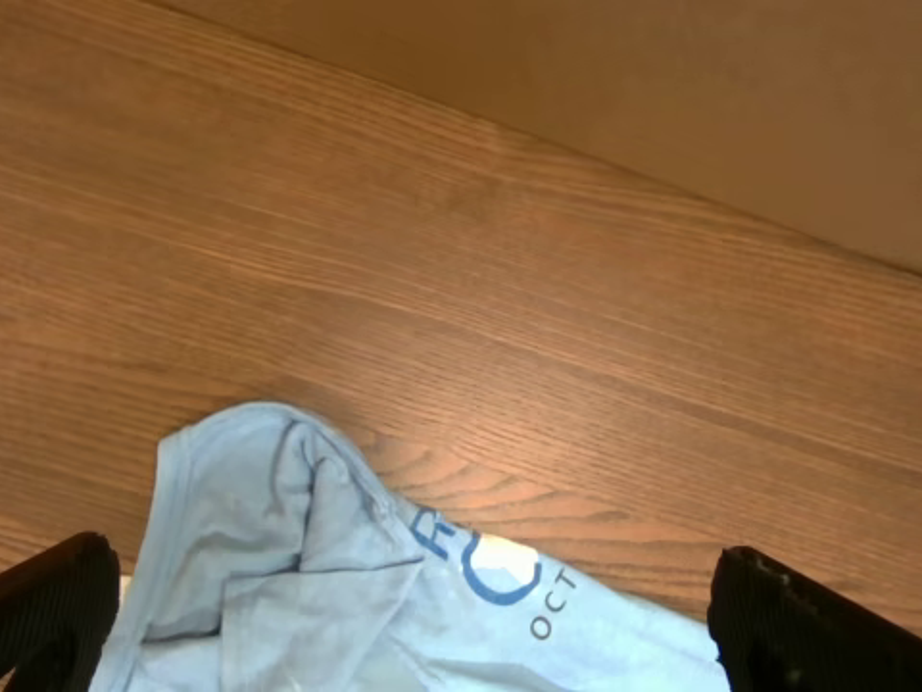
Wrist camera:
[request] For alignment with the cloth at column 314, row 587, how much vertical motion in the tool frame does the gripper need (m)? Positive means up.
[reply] -0.244
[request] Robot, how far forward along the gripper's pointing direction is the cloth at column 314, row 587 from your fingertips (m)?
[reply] 0.222
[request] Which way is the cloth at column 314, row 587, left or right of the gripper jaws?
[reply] left
